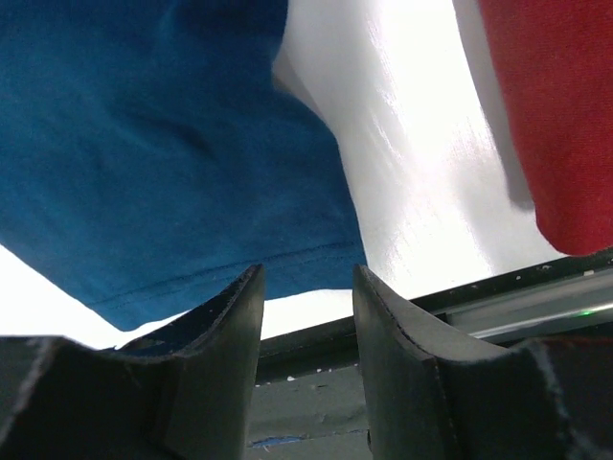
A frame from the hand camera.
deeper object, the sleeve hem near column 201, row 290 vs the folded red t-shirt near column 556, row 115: sleeve hem
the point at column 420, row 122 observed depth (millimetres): 136
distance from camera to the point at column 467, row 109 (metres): 0.131
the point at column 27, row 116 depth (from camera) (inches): 6.2
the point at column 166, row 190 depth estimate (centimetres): 16.8
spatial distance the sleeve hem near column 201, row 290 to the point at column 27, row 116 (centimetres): 11.3
